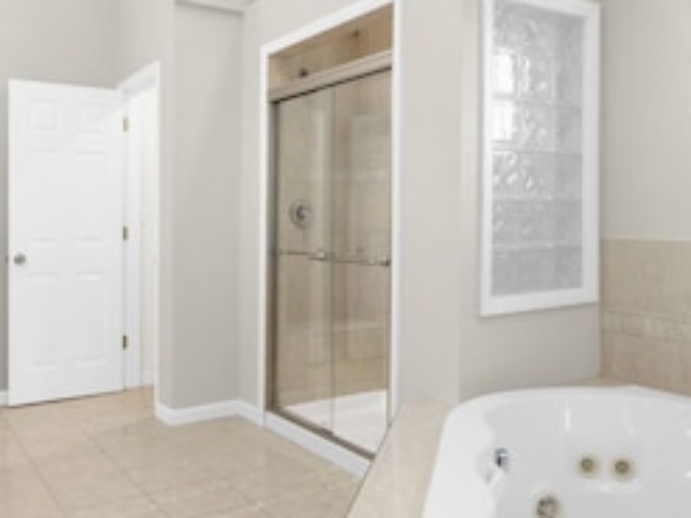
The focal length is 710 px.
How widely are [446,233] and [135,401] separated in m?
2.60

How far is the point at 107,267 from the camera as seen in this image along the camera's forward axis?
446 cm

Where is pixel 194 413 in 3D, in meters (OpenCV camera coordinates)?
(-0.82, 0.83, 3.87)

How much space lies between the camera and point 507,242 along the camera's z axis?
106 inches

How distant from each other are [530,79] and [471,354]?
1085 mm

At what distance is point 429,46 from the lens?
2580 millimetres

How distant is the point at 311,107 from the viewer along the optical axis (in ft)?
11.4

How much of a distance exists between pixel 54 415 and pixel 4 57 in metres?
2.14

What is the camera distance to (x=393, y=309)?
2.80 m

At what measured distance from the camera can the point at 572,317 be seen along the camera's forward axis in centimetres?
280

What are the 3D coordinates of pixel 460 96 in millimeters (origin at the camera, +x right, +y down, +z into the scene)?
(404, -576, 2474)

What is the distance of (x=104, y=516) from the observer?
8.93 ft

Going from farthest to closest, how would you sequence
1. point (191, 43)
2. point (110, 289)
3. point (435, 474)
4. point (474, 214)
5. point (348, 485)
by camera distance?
point (110, 289), point (191, 43), point (348, 485), point (474, 214), point (435, 474)

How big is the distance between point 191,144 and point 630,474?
8.75 feet

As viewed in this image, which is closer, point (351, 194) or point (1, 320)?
point (351, 194)

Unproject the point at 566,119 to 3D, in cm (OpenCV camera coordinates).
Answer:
(89, -57, 284)

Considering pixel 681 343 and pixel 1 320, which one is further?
pixel 1 320

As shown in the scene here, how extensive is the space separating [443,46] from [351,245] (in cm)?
106

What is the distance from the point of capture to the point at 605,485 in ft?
7.44

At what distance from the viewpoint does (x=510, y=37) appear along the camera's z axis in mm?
2677

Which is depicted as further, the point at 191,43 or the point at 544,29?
the point at 191,43

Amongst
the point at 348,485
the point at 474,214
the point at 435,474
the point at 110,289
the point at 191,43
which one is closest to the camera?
the point at 435,474

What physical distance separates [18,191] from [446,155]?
281 cm
